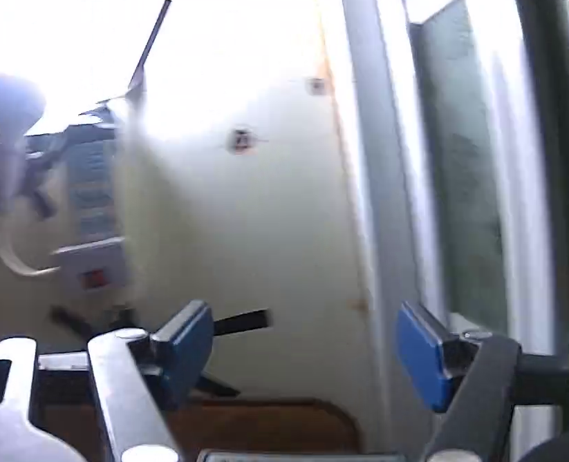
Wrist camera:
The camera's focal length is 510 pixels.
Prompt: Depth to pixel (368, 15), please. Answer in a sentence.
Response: Its depth is about 54.8 cm.

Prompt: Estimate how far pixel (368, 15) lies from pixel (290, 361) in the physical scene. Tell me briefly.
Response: Roughly 40.4 cm in a straight line.

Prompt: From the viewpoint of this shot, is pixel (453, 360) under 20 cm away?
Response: Yep

